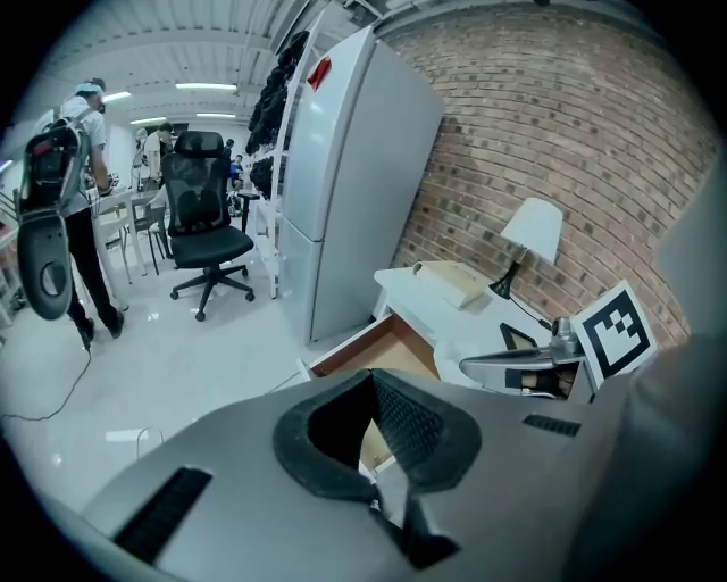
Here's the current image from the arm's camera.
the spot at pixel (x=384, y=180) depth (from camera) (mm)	673
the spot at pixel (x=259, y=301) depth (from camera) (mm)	1169
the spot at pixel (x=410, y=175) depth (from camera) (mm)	743
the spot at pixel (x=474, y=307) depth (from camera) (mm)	403
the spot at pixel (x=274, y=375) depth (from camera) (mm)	783
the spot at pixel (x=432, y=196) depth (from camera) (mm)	843
